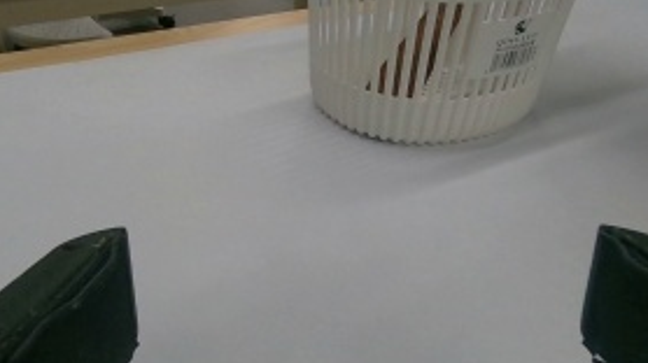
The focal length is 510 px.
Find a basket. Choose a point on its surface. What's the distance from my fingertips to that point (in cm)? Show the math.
Where the fingertips would meet: pixel (346, 252), depth ≈ 11.4 cm
Basket: pixel (444, 45), depth ≈ 25.0 cm
Forward = object depth − fingertip depth = 25.0 − 11.4 = 13.6 cm
Right of the fingertips ≈ 6.0 cm
Down from the fingertips ≈ -9.3 cm
Straight-line distance = √(forward² + right² + down²) = √(13.6² + 6.0² + (-9.3)²) = 17.5 cm
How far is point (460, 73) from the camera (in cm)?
26.0
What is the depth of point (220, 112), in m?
0.320
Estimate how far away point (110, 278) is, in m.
0.082
